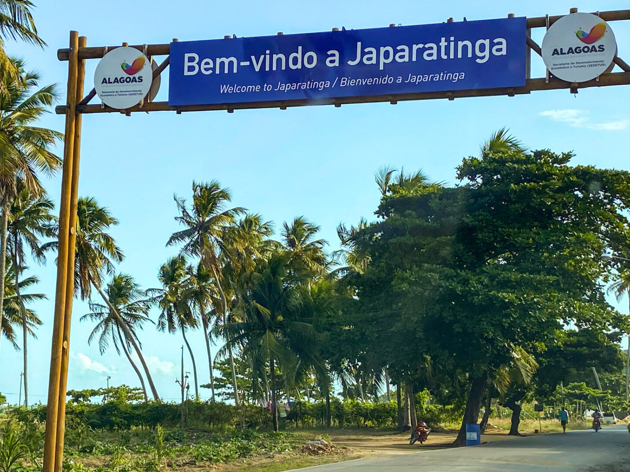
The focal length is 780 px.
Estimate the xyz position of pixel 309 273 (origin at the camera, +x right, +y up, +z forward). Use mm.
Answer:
(-297, -2013, 42009)

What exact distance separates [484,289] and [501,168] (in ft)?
18.3

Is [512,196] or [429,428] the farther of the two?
[429,428]

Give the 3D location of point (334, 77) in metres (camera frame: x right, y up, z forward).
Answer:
(0.25, 2.08, 10.25)

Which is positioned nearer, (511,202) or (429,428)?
(511,202)

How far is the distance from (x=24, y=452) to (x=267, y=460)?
7239 mm

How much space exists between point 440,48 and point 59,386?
6.70 meters

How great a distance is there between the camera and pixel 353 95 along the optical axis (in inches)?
402

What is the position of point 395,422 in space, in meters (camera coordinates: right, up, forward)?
(4.74, -11.06, 46.31)

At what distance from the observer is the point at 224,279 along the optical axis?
4524cm

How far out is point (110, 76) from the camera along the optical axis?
10.8 meters

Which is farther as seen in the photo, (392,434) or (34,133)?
(392,434)

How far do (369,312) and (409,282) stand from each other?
2.95m

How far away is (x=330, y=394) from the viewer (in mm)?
51082

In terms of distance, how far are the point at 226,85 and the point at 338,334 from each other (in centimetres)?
1964

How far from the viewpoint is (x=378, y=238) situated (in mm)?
29252

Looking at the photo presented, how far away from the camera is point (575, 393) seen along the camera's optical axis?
75.4 metres

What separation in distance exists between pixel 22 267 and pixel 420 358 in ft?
88.5

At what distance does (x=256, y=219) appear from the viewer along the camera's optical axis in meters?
47.5

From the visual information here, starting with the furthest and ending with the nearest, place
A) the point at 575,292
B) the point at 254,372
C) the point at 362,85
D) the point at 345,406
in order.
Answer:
1. the point at 345,406
2. the point at 254,372
3. the point at 575,292
4. the point at 362,85

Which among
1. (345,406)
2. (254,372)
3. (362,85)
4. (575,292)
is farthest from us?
(345,406)

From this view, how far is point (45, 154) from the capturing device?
28.1m

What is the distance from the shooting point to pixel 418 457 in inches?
814
